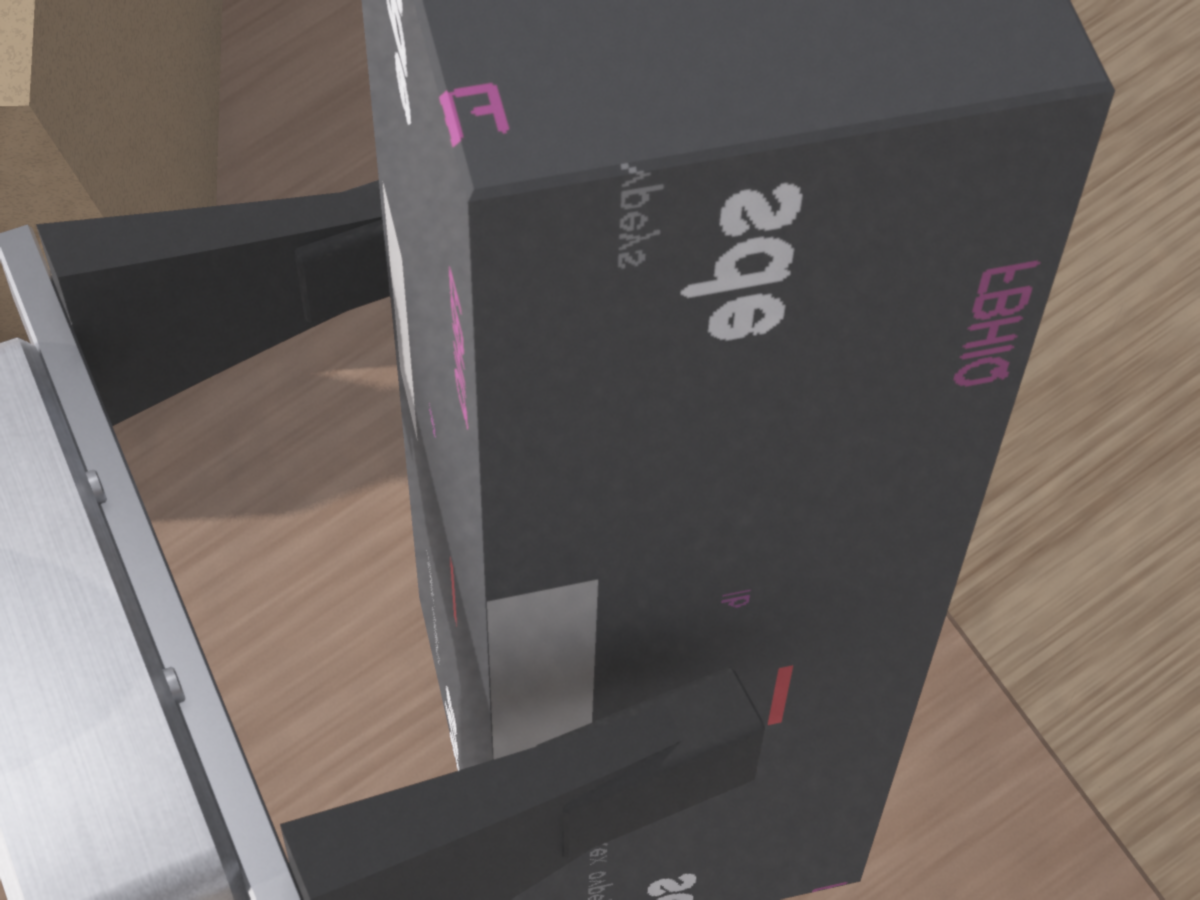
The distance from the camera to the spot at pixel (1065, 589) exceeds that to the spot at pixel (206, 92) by 90.1 cm.
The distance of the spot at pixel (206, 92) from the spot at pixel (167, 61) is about 6.1 cm.
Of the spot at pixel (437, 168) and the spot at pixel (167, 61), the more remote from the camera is the spot at pixel (167, 61).
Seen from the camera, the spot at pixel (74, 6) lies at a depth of 55.0 cm.
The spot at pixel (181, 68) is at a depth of 68.2 cm.
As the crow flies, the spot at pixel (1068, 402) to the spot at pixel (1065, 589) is 14.6 cm.
